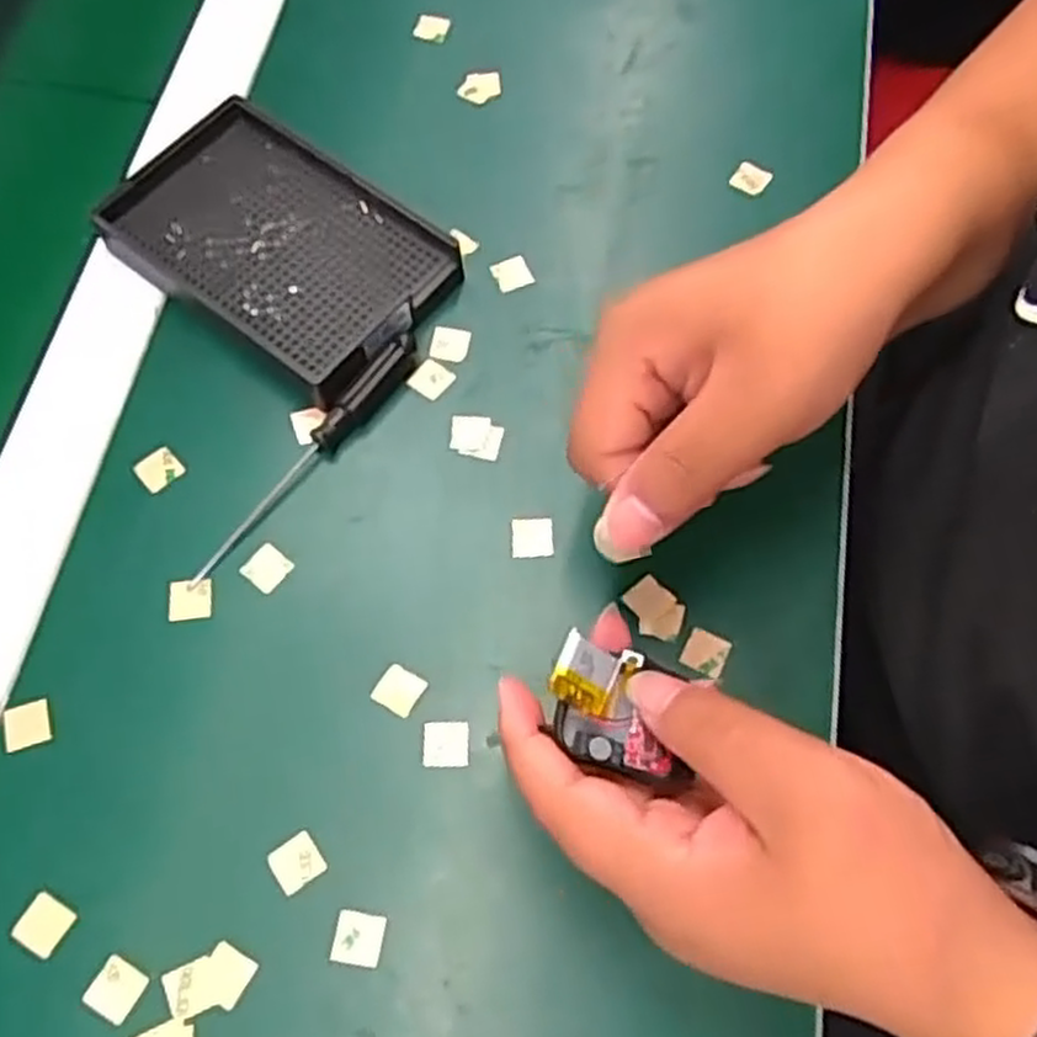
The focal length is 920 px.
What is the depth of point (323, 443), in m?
0.363
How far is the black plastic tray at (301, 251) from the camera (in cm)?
40.4
